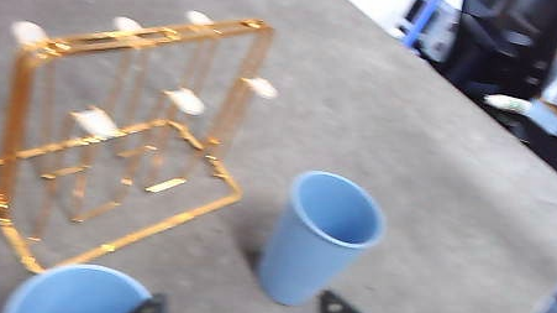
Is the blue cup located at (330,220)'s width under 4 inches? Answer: Yes.
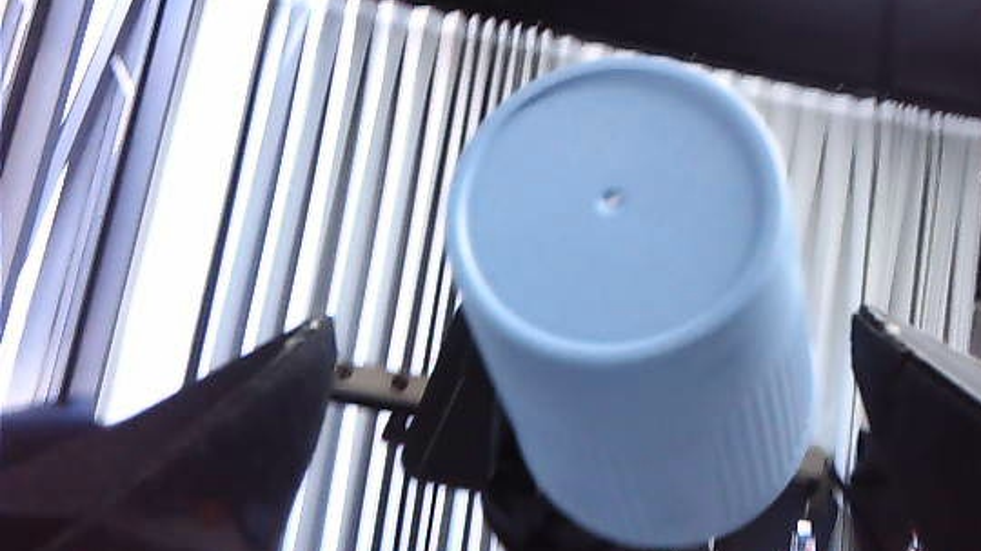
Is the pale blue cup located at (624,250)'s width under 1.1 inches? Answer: No.
